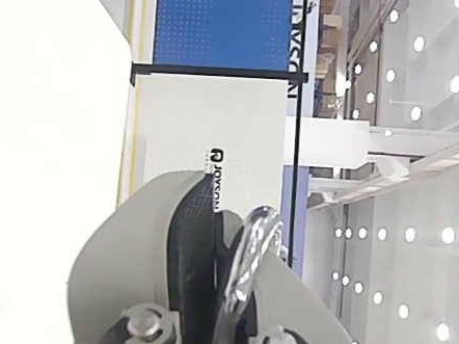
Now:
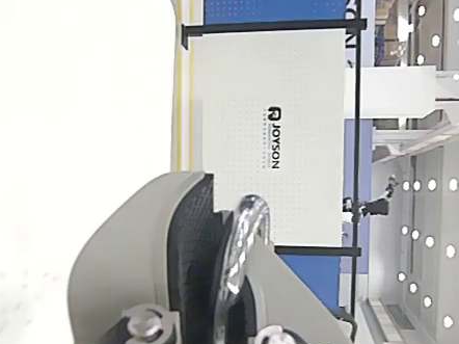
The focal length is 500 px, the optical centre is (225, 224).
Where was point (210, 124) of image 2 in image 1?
[152, 160]
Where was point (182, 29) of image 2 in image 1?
[132, 67]
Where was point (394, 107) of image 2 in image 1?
[329, 157]
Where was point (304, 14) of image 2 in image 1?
[250, 62]
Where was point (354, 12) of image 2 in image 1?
[296, 65]
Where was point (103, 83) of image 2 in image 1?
[61, 117]
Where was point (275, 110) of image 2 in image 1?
[217, 152]
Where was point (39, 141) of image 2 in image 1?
out of view
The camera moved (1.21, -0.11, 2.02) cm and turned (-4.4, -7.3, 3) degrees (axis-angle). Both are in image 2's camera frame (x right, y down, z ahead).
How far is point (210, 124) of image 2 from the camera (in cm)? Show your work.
Match in image 1: (152, 160)
Lens distortion: small
Corrected for the turn = (152, 160) rotated by (4.4, 7.3, -3) degrees = (211, 124)
Disparity in x = 211 − 210 = 1 px, too small to triangulate
Depth ≈ 319.1 cm
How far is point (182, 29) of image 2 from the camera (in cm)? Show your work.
Match in image 1: (132, 67)
Lens distortion: small
Corrected for the turn = (132, 67) rotated by (4.4, 7.3, -3) degrees = (186, 30)
Disparity in x = 186 − 182 = 4 px, too small to triangulate
Depth ≈ 310.6 cm
